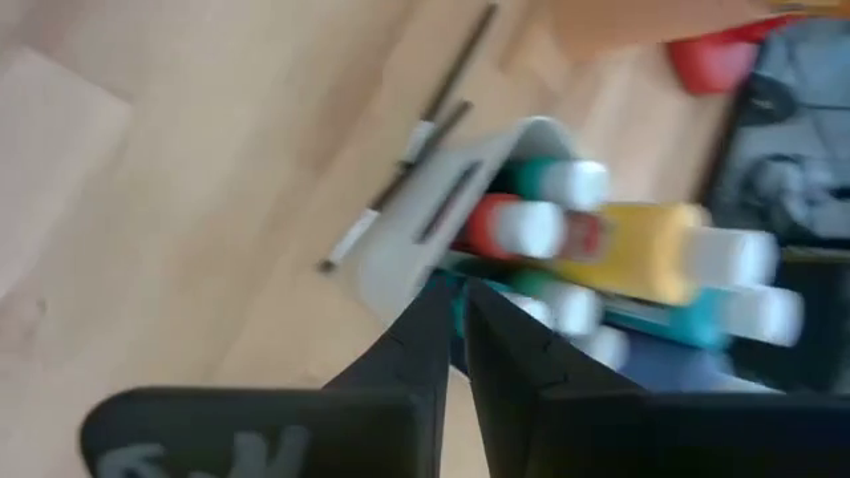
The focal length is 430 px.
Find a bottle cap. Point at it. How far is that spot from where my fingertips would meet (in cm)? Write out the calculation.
Where the fingertips would meet: pixel (463, 314), depth ~ 10.9 cm
Bottle cap: pixel (763, 310), depth ~ 20.5 cm
Forward = object depth - fingertip depth = 20.5 - 10.9 = 9.6 cm
Right of the fingertips ~ 15.4 cm
Down from the fingertips ~ 1.5 cm
Straight-line distance = sqrt(forward**2 + right**2 + down**2) = sqrt(9.6**2 + 15.4**2 + 1.5**2) = 18.2 cm
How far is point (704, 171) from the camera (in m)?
0.492
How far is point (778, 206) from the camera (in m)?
2.376
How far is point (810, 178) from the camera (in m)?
2.553
